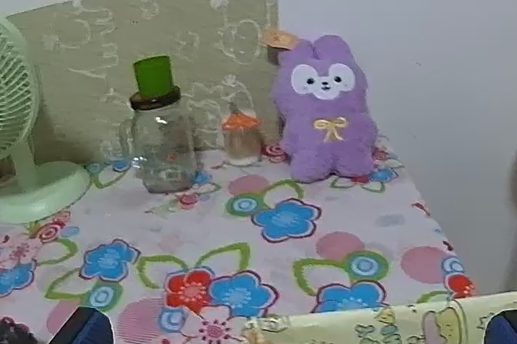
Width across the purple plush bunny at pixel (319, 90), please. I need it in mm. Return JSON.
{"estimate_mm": 122}
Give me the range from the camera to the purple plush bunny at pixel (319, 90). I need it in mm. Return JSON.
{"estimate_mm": 615}
